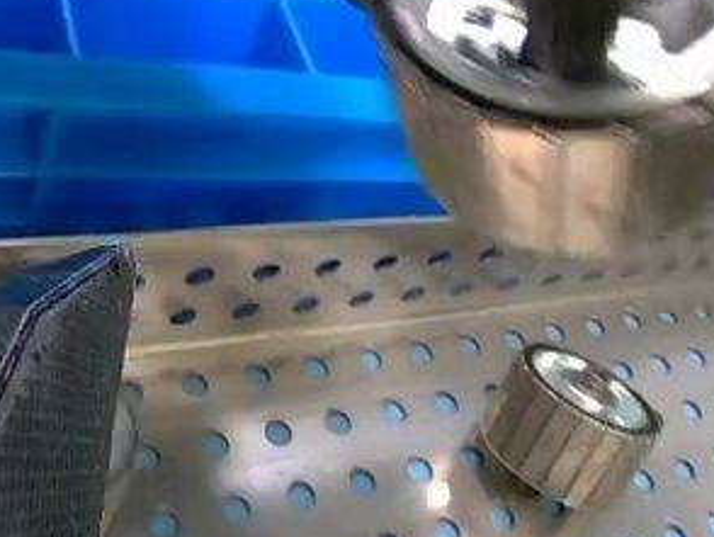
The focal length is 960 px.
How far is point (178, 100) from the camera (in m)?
0.18
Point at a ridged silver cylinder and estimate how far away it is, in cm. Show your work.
Position in the image: (567, 426)
Edges: (501, 392), (637, 467)
Span in the image = sqrt((637 - 501)**2 + (467 - 392)**2) = 155 px
True span ~ 3.2 cm
Depth = focal length * true span / span in the image = 960 * 3.2 / 155 = 19.8 cm
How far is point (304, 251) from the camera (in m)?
0.20
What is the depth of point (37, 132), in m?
0.17
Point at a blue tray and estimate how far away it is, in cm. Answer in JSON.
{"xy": [156, 74], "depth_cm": 17.9}
